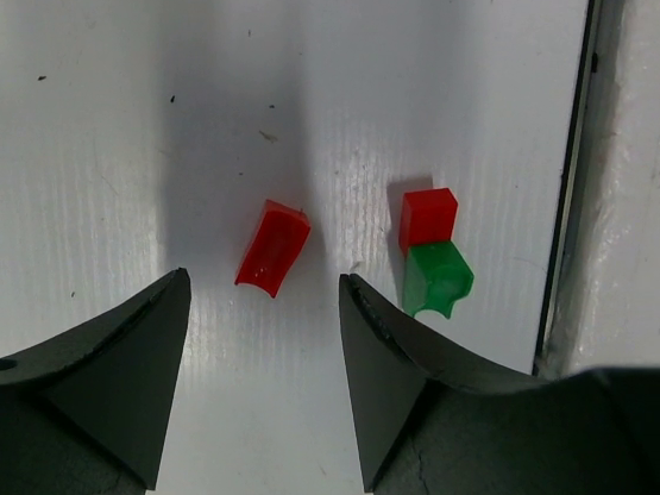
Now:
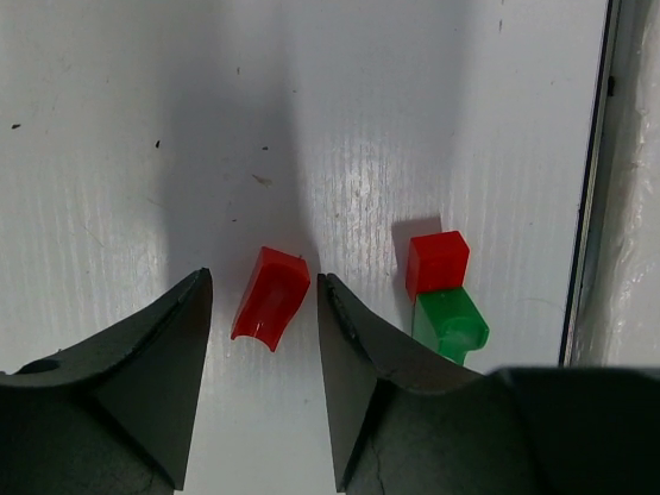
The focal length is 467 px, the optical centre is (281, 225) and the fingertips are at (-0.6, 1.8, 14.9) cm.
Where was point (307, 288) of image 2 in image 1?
[307, 235]
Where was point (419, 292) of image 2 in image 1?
[410, 244]
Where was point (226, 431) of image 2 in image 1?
[227, 376]
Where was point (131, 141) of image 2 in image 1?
[147, 96]
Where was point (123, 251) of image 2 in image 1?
[135, 200]
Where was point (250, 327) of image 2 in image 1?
[252, 275]
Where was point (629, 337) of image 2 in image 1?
[605, 296]
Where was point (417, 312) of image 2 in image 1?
[408, 263]
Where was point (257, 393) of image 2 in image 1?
[257, 340]
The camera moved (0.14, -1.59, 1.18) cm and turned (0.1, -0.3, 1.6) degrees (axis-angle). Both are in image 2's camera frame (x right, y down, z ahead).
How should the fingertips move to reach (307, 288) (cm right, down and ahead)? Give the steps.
Match in image 1: (307, 235)
Lens distortion: small
Without the rotation = (307, 235) rotated by (-0.1, 0.3, -1.6) degrees = (310, 235)
Disparity in y = 235 - 288 = -53 px
Pixels from centre = 235 - 225 = 10 px
Depth = (focal length * move down - pixels from centre * move ahead) / disparity = (467 * (-1.59) - 10 * 1.18) / (-53) = (-742.53 - 11.8) / (-53) = -754.33 / (-53) = 14.2 cm
Right of the camera = (x - centre x) * depth / focal length = (307 - 281) * 14.2 / 467 = 0.8 cm
Down from the camera = (y - centre y) * depth / focal length = (288 - 225) * 14.2 / 467 = 1.9 cm
From the fingertips = (right, down, depth) - fingertips = (0.8, 1.9, 14.2) - (-0.6, 1.8, 14.9) = (1.4, 0.1, -0.7) cm
Between the fingers? yes
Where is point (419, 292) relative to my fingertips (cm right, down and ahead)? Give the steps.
Match in image 1: (410, 244)
Lens distortion: small
Without the rotation = (410, 244) rotated by (-0.1, 0.3, -1.6) degrees = (413, 241)
Disparity in y = 241 - 292 = -51 px
Pixels from centre = 241 - 225 = 16 px
Depth = (focal length * move down - pixels from centre * move ahead) / disparity = (467 * (-1.59) - 16 * 1.18) / (-51) = (-742.53 - 18.88) / (-51) = -761.41 / (-51) = 14.9 cm
Right of the camera = (x - centre x) * depth / focal length = (419 - 281) * 14.9 / 467 = 4.4 cm
Down from the camera = (y - centre y) * depth / focal length = (292 - 225) * 14.9 / 467 = 2.1 cm
From the fingertips = (right, down, depth) - fingertips = (4.4, 2.1, 14.9) - (-0.6, 1.8, 14.9) = (5.0, 0.3, 0.0) cm
Between the fingers? no
